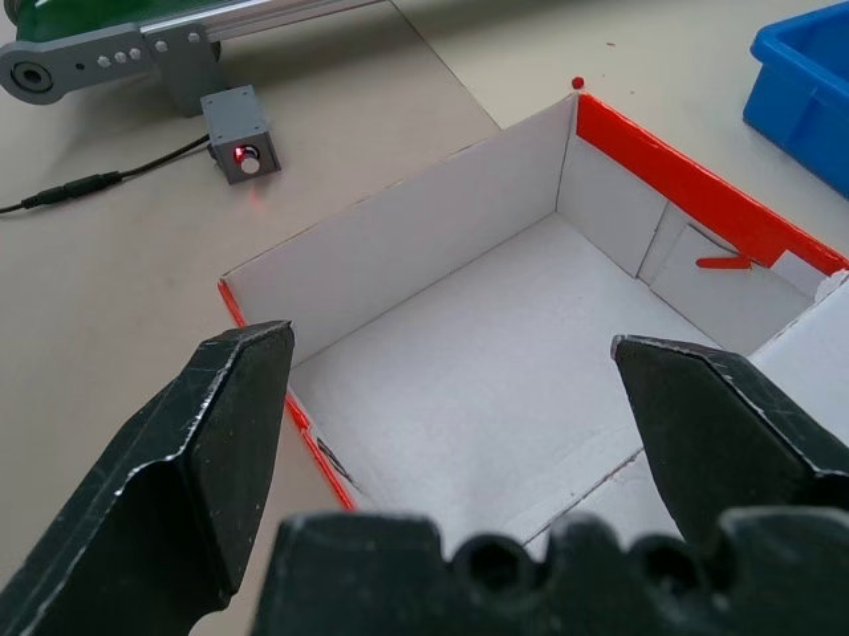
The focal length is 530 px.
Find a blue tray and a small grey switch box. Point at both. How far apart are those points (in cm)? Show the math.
Blue tray: at (797, 106), depth ≈ 33.3 cm
Small grey switch box: at (240, 139), depth ≈ 33.9 cm
Difference in the image plane ≈ 35.7 cm
Depth difference = 33.9 - 33.3 = 0.6 cm
Distance = sqrt(difference in the image plane^2 + depth difference^2) = sqrt(35.7^2 + 0.6^2) = 35.7 cm
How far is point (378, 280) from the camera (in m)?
0.272
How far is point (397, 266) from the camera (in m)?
0.273
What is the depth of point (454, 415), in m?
0.256
